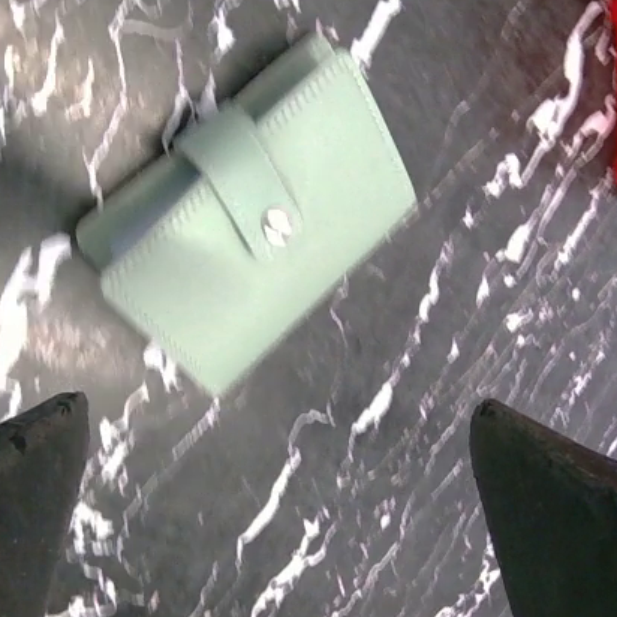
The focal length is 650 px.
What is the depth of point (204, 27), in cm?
19.2
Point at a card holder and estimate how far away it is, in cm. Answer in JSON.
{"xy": [234, 231], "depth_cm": 19.9}
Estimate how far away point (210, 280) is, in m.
0.20
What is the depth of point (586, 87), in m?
0.31
